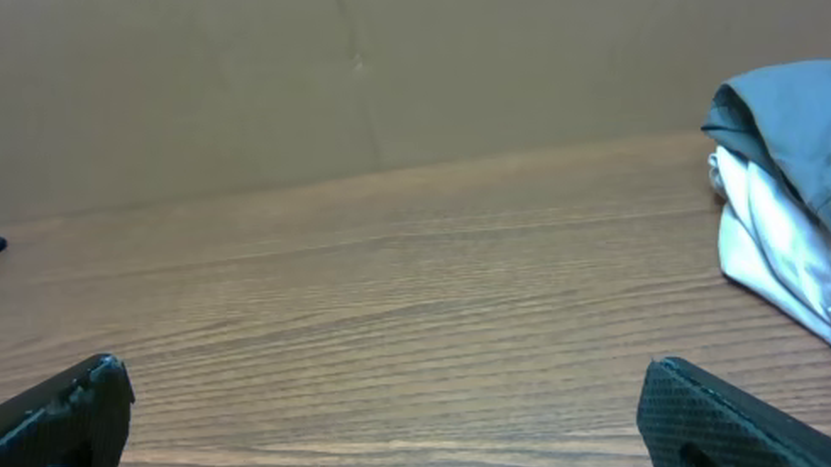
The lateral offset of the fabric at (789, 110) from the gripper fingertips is 0.26 metres to the right.
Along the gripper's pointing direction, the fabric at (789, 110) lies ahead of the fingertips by 0.27 metres.
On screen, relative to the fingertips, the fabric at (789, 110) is higher.
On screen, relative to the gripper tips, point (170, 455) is lower.
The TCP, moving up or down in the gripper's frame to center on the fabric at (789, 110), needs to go 0.03 metres down.
